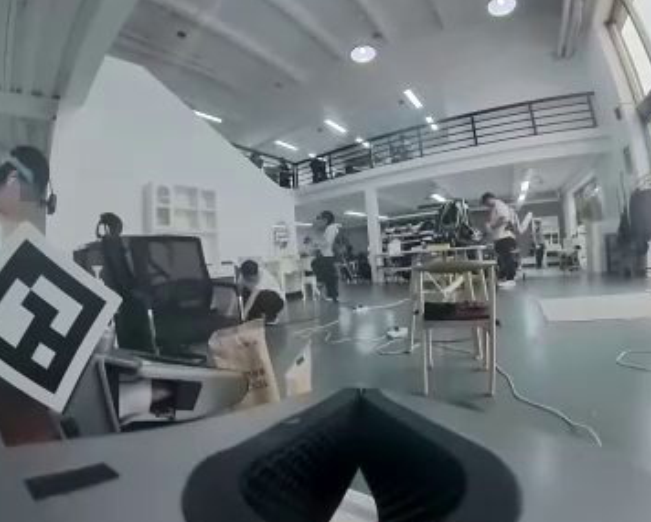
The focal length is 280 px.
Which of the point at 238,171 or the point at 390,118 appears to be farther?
the point at 390,118

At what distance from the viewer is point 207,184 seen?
4087 mm

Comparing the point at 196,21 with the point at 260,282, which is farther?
the point at 196,21

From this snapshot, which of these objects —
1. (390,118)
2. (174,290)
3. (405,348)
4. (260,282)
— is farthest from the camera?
(390,118)

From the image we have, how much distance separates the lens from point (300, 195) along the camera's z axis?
7.397 metres

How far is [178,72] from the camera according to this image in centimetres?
567.2

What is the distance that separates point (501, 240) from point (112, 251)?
4.558 meters

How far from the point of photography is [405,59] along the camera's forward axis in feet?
17.644

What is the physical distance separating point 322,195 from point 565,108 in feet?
19.060

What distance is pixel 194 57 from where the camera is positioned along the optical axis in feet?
17.711

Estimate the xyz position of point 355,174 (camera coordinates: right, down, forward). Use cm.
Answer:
(68.8, -204.5, 635.0)

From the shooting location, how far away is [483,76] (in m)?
4.511

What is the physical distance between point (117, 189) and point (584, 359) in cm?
465.3

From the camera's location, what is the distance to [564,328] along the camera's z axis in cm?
171.4

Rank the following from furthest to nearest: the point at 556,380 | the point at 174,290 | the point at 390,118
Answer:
1. the point at 390,118
2. the point at 174,290
3. the point at 556,380

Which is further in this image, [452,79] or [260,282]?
[452,79]

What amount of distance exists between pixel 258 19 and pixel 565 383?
7401mm

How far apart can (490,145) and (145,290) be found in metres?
5.682

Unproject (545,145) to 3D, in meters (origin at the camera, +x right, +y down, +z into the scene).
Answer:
(3.997, -2.143, 3.881)

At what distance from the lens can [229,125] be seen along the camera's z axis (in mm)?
8239

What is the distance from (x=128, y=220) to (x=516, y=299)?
192.87 inches

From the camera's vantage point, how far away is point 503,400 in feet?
3.485

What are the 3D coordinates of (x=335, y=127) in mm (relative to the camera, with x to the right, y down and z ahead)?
(207, -3631, 7075)
